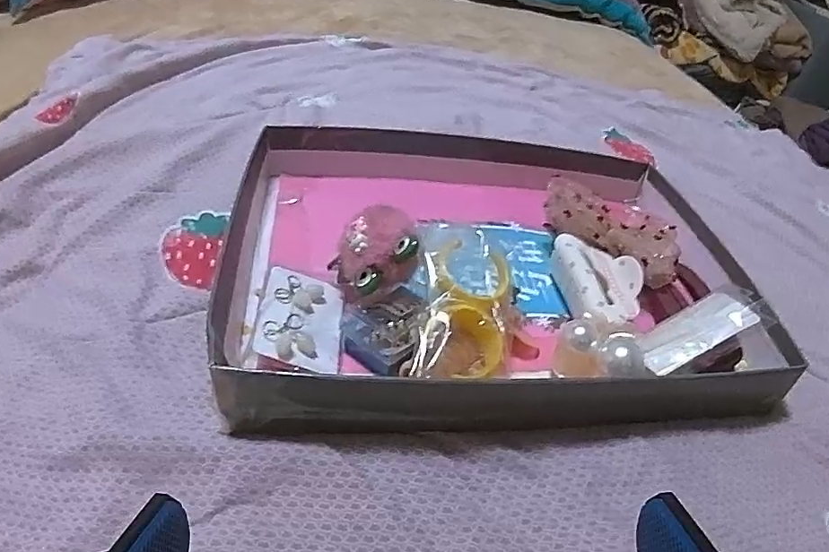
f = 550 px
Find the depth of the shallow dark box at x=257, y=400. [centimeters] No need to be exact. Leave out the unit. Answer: 21
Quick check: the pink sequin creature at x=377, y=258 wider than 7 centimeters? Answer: no
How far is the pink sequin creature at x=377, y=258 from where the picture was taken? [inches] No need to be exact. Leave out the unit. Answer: 10
